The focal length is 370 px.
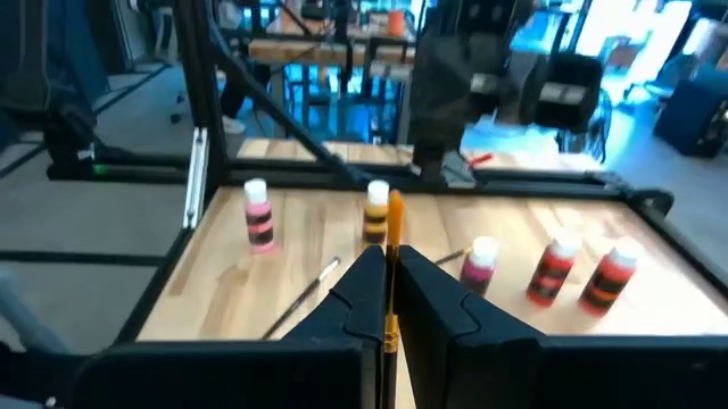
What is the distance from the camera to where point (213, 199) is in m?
0.60

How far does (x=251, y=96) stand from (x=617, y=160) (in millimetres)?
2917

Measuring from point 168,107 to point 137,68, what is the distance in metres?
1.13

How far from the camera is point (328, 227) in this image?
0.56 meters

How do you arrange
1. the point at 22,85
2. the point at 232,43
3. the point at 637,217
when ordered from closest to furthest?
the point at 22,85
the point at 637,217
the point at 232,43

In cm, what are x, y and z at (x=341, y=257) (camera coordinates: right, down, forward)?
(-2.7, 7.8, 50.7)

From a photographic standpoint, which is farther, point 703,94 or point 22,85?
point 703,94

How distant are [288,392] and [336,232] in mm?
517

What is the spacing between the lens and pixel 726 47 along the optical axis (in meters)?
2.94

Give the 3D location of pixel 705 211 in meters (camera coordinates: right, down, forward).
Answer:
(2.039, 0.067, 2.162)

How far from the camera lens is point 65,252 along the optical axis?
1.59 m

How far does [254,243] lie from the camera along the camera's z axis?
0.49m

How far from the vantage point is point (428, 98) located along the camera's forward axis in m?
0.28

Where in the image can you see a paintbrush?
(394,222)

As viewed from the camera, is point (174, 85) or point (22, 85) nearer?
point (22, 85)

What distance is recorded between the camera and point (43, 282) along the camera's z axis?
4.774 ft

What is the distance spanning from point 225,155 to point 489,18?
451 mm

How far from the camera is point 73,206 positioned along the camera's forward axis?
1.86 metres
